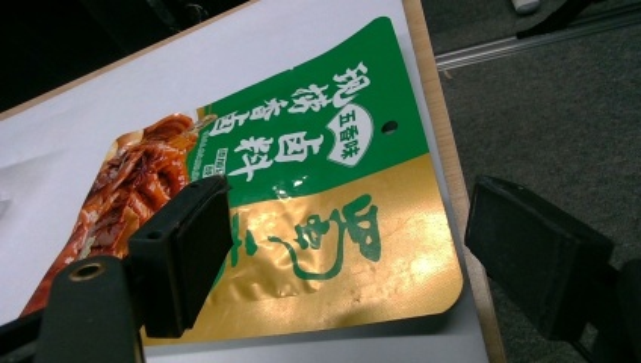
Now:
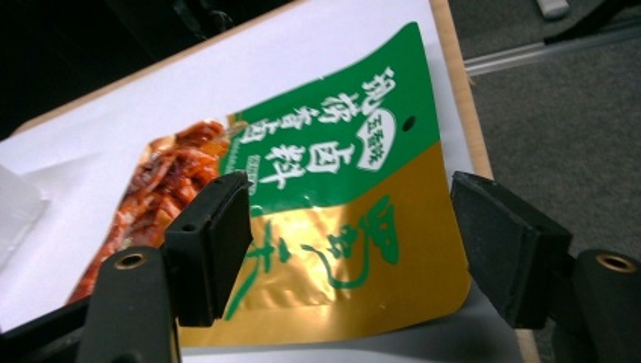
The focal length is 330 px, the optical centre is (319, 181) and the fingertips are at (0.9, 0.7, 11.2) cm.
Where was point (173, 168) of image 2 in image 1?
[140, 164]
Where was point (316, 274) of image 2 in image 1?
[283, 265]
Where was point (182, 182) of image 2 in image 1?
[149, 177]
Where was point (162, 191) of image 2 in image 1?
[128, 187]
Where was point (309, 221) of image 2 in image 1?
[276, 212]
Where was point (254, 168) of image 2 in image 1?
[222, 161]
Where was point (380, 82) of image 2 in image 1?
[352, 76]
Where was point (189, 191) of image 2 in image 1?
[156, 186]
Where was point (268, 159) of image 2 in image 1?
[236, 151]
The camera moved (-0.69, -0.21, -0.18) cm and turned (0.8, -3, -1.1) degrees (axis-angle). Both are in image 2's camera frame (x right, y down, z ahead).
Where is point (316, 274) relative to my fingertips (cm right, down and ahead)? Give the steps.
Match in image 1: (283, 265)
Lens distortion: small
With the camera's turn undone = (283, 265) rotated by (-0.8, 3, 1.1) degrees = (299, 269)
Shift in x = 299 − 316 = -17 px
Pixels from centre = 299 − 319 = -20 px
Depth = (focal length × move right − pixels from centre × move ahead) / shift = (330 × (-0.69) − (-20) × (-0.18)) / (-17) = (-227.7 − 3.6) / (-17) = -231.3 / (-17) = 13.6 cm
Right of the camera = (x − centre x) × depth / focal length = (316 − 319) × 13.6 / 330 = -0.1 cm
Down from the camera = (y − centre y) × depth / focal length = (274 − 181) × 13.6 / 330 = 3.8 cm
From the fingertips = (right, down, depth) − fingertips = (-0.1, 3.8, 13.6) − (0.9, 0.7, 11.2) = (-1.0, 3.1, 2.4) cm
Would the fingertips close on that exact spot? no
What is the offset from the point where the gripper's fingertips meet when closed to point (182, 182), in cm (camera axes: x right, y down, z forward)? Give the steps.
Match in image 1: (149, 177)
Lens distortion: small
With the camera's turn undone = (149, 177) rotated by (-0.8, 3, 1.1) degrees = (170, 179)
Shift in x = 170 − 182 = -12 px
Pixels from centre = 170 − 319 = -149 px
Depth = (focal length × move right − pixels from centre × move ahead) / shift = (330 × (-0.69) − (-149) × (-0.18)) / (-12) = (-227.7 − 26.82) / (-12) = -254.52 / (-12) = 21.2 cm
Right of the camera = (x − centre x) × depth / focal length = (182 − 319) × 21.2 / 330 = -8.8 cm
Down from the camera = (y − centre y) × depth / focal length = (182 − 181) × 21.2 / 330 = 0.1 cm
From the fingertips = (right, down, depth) − fingertips = (-8.8, 0.1, 21.2) − (0.9, 0.7, 11.2) = (-9.7, -0.6, 10.0) cm
Would the fingertips close on that exact spot? no
